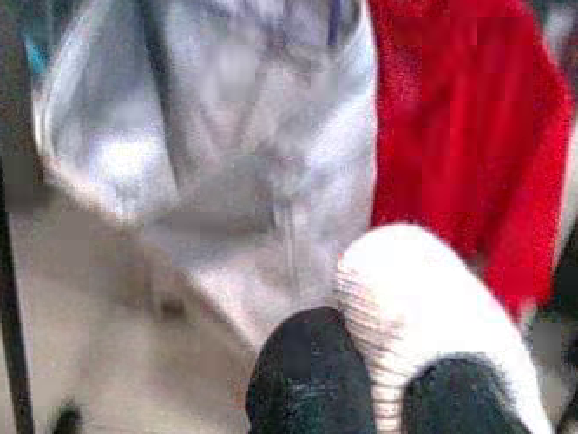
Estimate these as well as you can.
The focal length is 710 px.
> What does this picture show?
A blurry close-up shows a gripper with dark fingers at a striped white item, with silvery-grey and red cloth-like items behind it.
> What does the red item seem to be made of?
Fabric
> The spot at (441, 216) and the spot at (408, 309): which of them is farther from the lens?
the spot at (441, 216)
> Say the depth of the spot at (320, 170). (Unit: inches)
21.3 inches
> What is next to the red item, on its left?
A silvery-grey item that looks like cloth is to the left of the red item.
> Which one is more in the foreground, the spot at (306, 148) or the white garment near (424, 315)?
the white garment near (424, 315)
